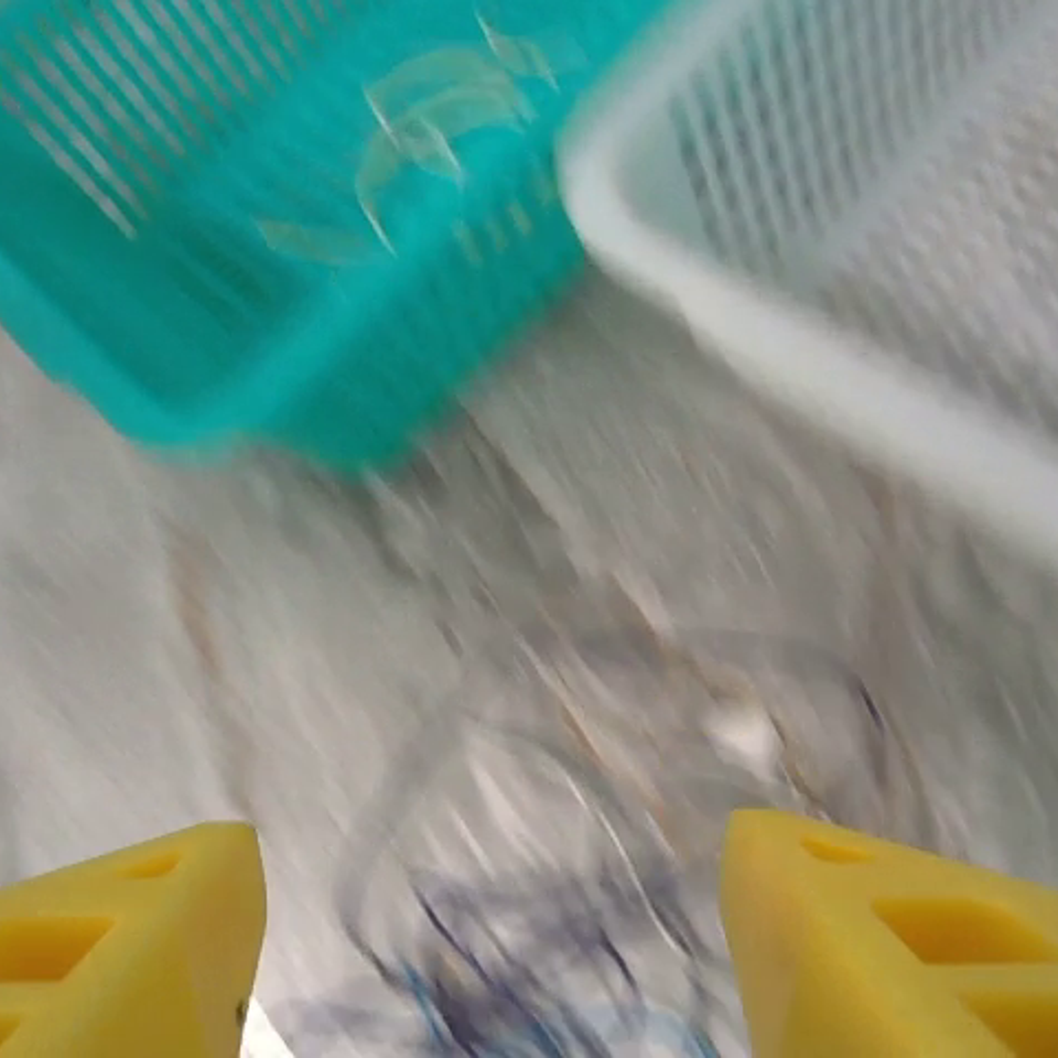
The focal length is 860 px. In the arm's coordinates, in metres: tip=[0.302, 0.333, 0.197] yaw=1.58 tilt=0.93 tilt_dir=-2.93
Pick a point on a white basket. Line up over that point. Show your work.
White basket: at (907, 208)
Going straight down, the gripper lands at: (655, 914)
Offset right in the picture ≈ 0.114 m
Offset up in the picture ≈ 0.225 m
Picture right, in the arm's axes = (cos(yaw), sin(yaw)) = (cos(1.58), sin(1.58)) = (-0.009, 1.000)
Picture up, in the arm's axes = (-sin(yaw), cos(yaw)) = (-1.000, -0.009)
Move = offset right · picture right + offset up · picture up = 0.114 · (-0.009, 1.000) + 0.225 · (-1.000, -0.009) = (-0.226, 0.112) m
Target = tip + move = (0.302, 0.333) + (-0.226, 0.112) = (0.076, 0.445) m
Distance to move = √((-0.226)² + 0.112²) = 0.252 m
Lined up before moving (within 0.02 m)? 0.252 ≥ 0.02, so no
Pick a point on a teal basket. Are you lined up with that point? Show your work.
Teal basket: at (261, 221)
Going straight down, the gripper lands at: (655, 914)
Offset right in the picture ≈ -0.145 m
Offset up in the picture ≈ 0.293 m
Picture right, in the arm's axes = (cos(yaw), sin(yaw)) = (cos(1.58), sin(1.58)) = (-0.009, 1.000)
Picture up, in the arm's axes = (-sin(yaw), cos(yaw)) = (-1.000, -0.009)
Move = offset right · picture right + offset up · picture up = -0.145 · (-0.009, 1.000) + 0.293 · (-1.000, -0.009) = (-0.292, -0.148) m
Target = tip + move = (0.302, 0.333) + (-0.292, -0.148) = (0.010, 0.185) m
Distance to move = √((-0.292)² + (-0.148)²) = 0.327 m
Lined up (within 0.02 m)? 0.327 ≥ 0.02, so no
